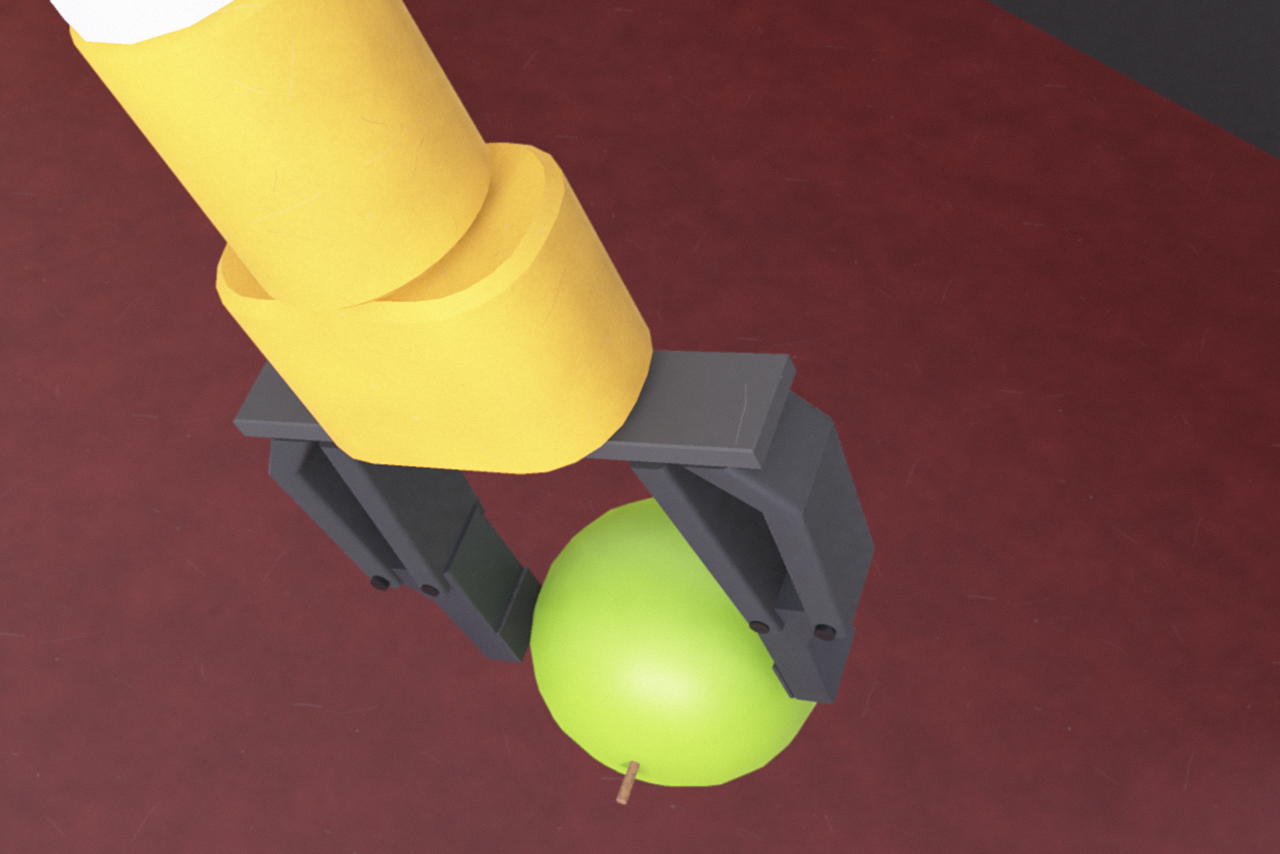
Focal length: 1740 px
What's the depth to pixel <1256, 47> (metres)?
=> Approx. 2.06 m.
Please report the distance between the lens and pixel <1047, 715>. (in metres)
=> Approx. 1.55 m.
Which is further into the scene, pixel <113, 810> or pixel <761, 461>?
=> Pixel <113, 810>.
Is pixel <633, 400> or pixel <899, 244> the nearer one?
=> Pixel <633, 400>.
Pixel <125, 121> — depth (metres)?
=> Approx. 2.08 m.
